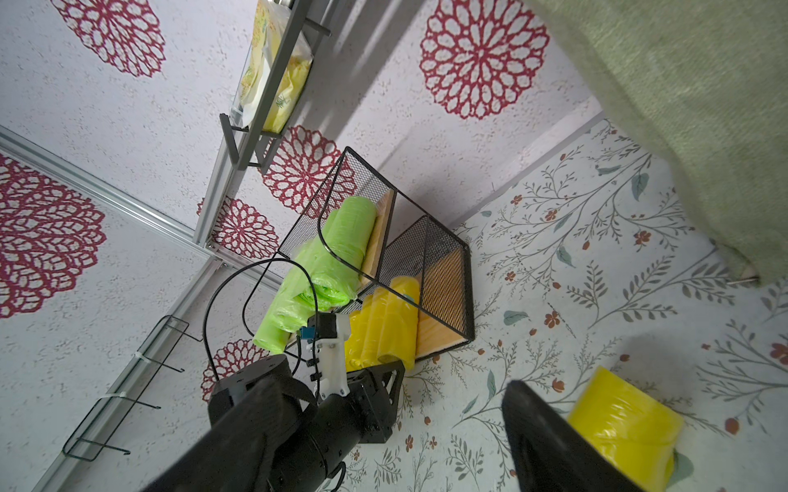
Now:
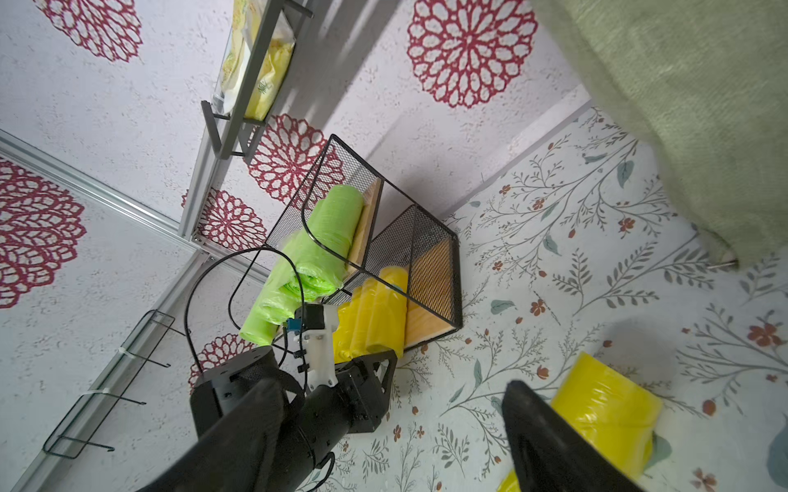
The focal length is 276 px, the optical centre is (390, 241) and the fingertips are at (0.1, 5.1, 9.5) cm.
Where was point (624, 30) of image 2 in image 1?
[641, 54]
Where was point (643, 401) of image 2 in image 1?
[663, 417]
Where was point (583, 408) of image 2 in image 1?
[602, 423]
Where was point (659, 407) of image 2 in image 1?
[680, 424]
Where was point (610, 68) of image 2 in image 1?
[627, 89]
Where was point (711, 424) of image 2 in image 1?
[734, 442]
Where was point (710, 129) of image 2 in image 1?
[729, 148]
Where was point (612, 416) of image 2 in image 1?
[631, 432]
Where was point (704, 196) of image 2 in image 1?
[723, 212]
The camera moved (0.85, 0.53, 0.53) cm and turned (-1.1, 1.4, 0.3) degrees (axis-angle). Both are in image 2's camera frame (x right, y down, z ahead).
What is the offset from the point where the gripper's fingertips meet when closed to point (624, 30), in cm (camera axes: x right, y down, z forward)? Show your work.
Match in image 1: (641, 54)
Lens distortion: small
With the camera's turn undone = (641, 54) rotated by (1.1, -1.4, -0.3) degrees = (631, 49)
Parallax in y = 49 - 30 = 19 px
Pixels from centre = 49 - 241 = -192 px
Depth = (focal length * move down - pixels from centre * move ahead) / parallax = (276 * 0.53 - (-192) * 0.53) / 19 = (146.28 - (-101.76)) / 19 = 248.04 / 19 = 13.1 cm
Right of the camera: about 11.2 cm
Down from the camera: about -9.4 cm
Offset = (right, down, depth) - fingertips = (11.2, -9.4, 13.1) - (0.1, 5.1, 9.5) = (11.1, -14.5, 3.6) cm
Would the fingertips close on that exact spot? no
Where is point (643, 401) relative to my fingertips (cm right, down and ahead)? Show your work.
Match in image 1: (663, 417)
Lens distortion: small
With the camera's turn undone = (663, 417) rotated by (1.1, -1.4, -0.3) degrees = (648, 404)
Parallax in x = 648 - 643 = 5 px, too small to triangulate
Depth by eye: about 16.8 cm
Right of the camera: about 15.5 cm
Down from the camera: about 9.2 cm
Offset = (right, down, depth) - fingertips = (15.5, 9.2, 16.8) - (0.1, 5.1, 9.5) = (15.4, 4.1, 7.3) cm
Would the fingertips close on that exact spot? no
